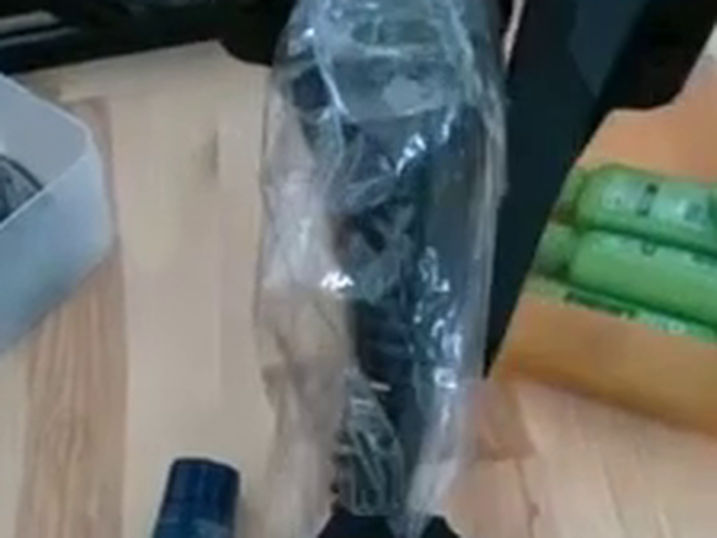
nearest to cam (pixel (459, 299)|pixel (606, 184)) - Pixel (459, 299).
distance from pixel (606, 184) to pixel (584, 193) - 1 centimetre.
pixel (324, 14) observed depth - 11 centimetres.
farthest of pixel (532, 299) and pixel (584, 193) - Pixel (584, 193).
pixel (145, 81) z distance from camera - 60 centimetres.
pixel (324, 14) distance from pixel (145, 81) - 50 centimetres.
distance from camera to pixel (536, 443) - 42 centimetres.
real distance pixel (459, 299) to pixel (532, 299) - 30 centimetres.
